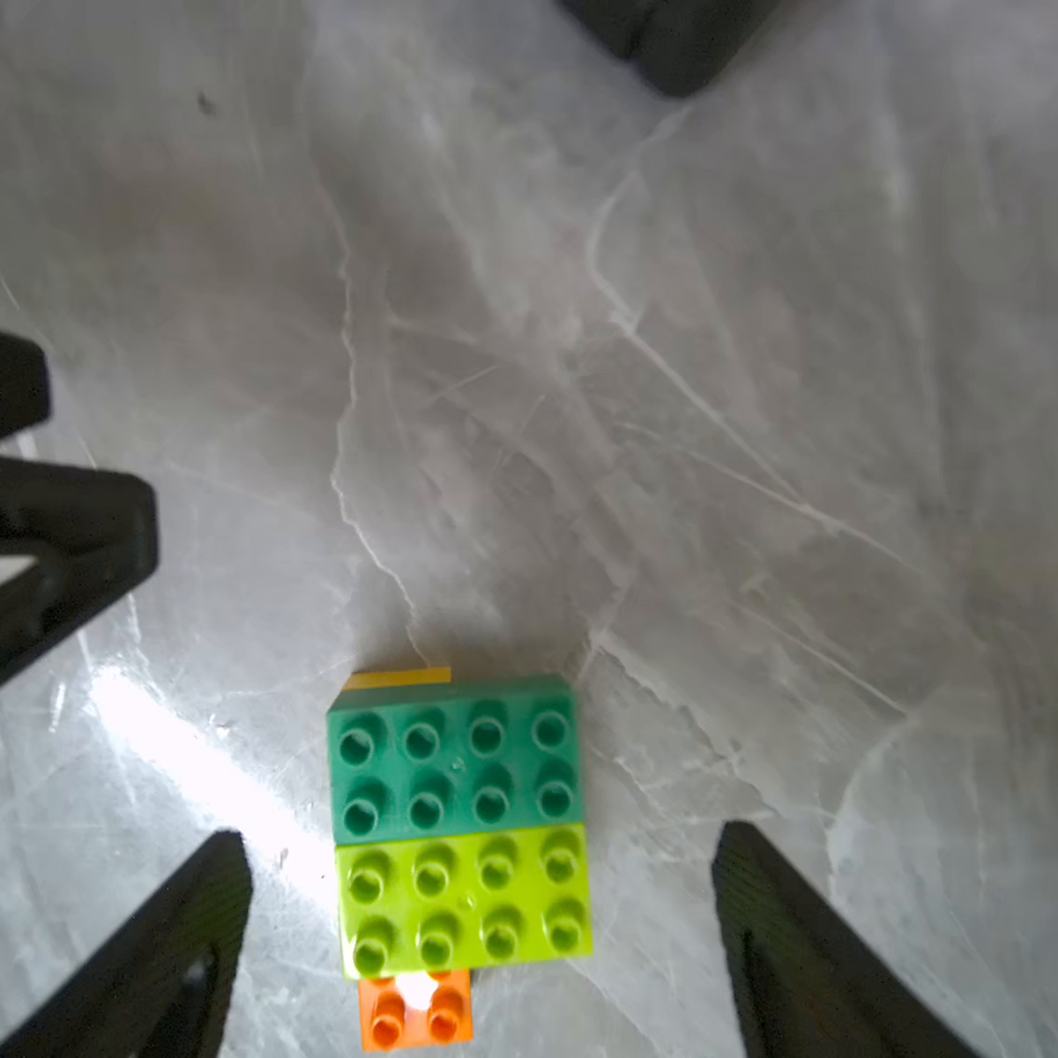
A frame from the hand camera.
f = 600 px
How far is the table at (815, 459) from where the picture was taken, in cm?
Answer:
19.3 cm.
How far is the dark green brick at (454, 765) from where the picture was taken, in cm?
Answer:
15.1 cm.
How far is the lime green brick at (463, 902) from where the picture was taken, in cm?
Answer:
15.0 cm.
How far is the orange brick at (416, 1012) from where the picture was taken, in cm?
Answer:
16.4 cm.
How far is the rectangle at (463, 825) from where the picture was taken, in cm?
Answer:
15.0 cm.
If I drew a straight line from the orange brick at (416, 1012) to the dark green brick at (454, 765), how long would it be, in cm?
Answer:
7.1 cm.
